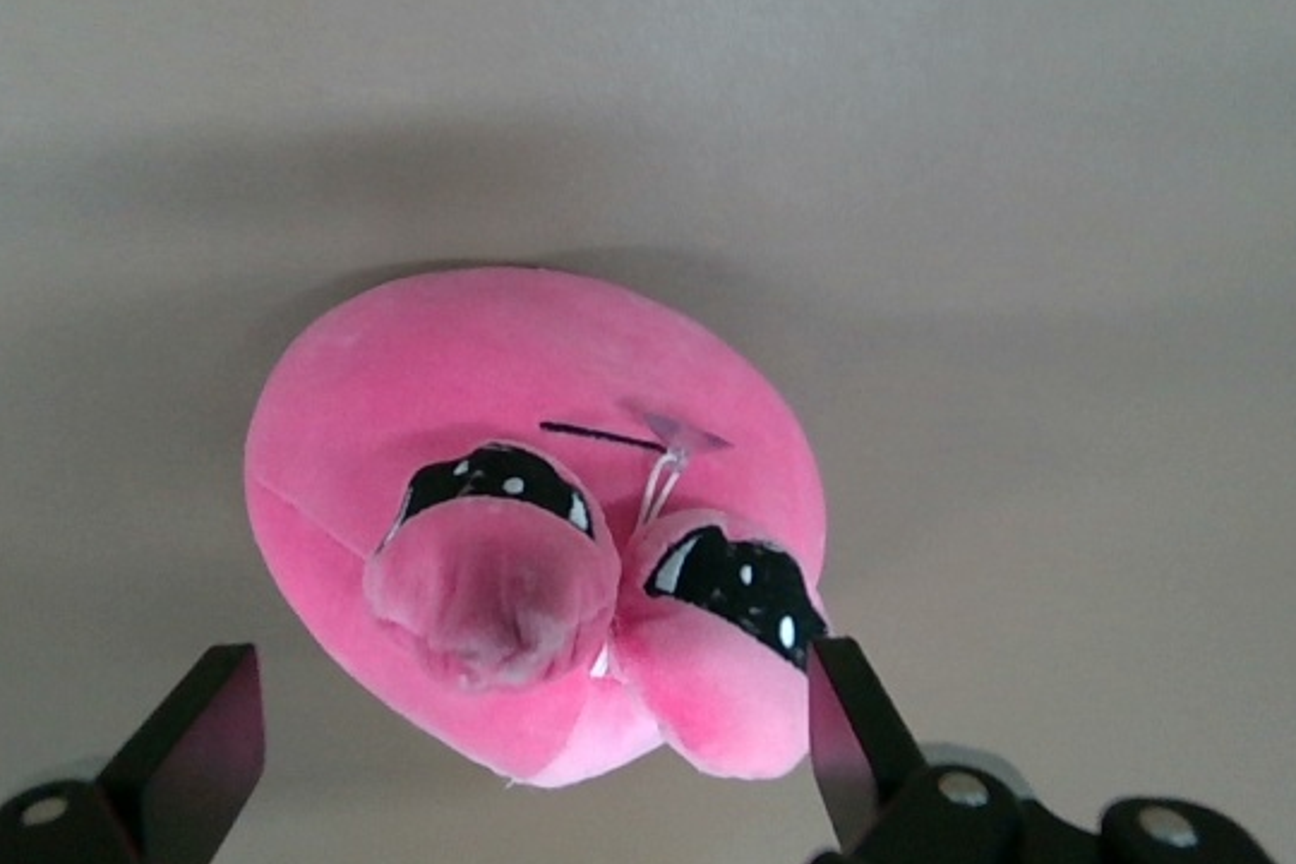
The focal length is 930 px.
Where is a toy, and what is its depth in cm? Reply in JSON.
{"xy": [536, 502], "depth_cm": 19.8}
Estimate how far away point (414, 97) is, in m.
0.331
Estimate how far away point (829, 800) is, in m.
0.137
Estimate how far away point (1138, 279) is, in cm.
35.4
